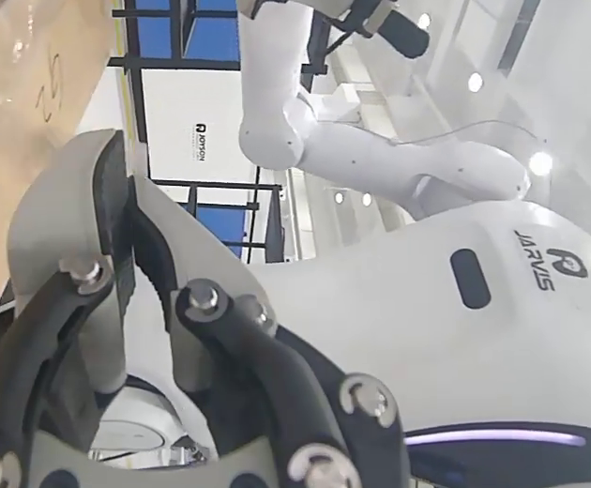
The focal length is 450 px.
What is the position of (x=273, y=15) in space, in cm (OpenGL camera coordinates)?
(-1.8, 25.5, -49.2)

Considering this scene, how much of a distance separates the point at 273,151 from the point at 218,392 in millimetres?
596

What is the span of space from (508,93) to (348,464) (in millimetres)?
5810

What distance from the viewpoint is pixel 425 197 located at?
0.70 meters

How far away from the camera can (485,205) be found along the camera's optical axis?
0.56m

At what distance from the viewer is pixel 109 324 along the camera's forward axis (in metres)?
0.10

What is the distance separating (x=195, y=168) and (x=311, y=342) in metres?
3.43

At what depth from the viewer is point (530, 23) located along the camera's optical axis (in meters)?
4.92

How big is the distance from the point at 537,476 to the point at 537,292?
0.15 metres

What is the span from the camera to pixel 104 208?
0.10 m

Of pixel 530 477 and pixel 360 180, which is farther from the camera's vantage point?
pixel 360 180

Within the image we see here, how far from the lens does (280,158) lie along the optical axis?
0.67 m

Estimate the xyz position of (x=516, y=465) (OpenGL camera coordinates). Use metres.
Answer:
(0.177, -0.180, -0.449)

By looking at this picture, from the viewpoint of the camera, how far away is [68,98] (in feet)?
0.88

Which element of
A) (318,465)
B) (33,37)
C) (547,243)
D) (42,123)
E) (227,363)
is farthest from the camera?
(547,243)

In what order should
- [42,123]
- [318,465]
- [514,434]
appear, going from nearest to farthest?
[318,465], [42,123], [514,434]

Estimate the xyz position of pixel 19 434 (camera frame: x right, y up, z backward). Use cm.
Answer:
(-3.8, -2.8, -6.0)

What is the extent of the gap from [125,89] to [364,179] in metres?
3.04

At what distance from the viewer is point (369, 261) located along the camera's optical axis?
547 mm

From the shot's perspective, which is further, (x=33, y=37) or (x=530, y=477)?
(x=530, y=477)

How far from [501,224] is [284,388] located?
482 millimetres

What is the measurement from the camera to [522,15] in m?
4.88
